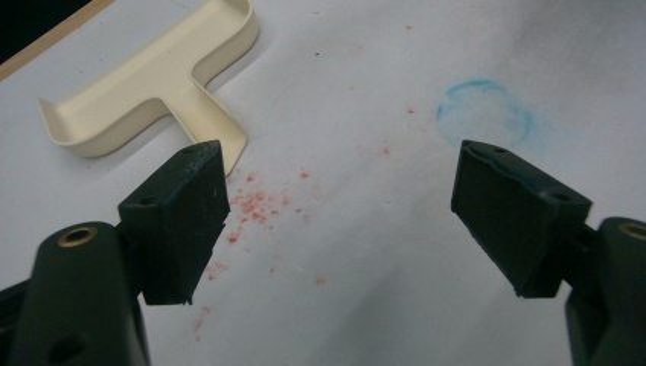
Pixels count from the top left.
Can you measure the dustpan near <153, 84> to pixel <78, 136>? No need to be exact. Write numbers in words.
seven centimetres
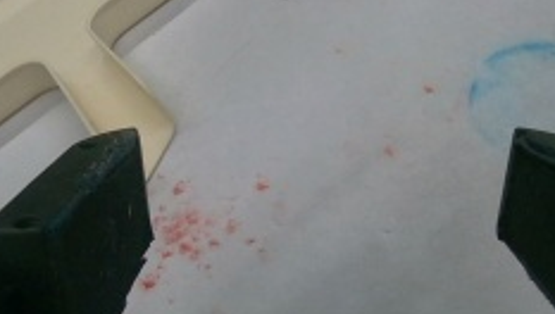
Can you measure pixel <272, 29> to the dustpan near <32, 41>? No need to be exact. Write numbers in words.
thirteen centimetres
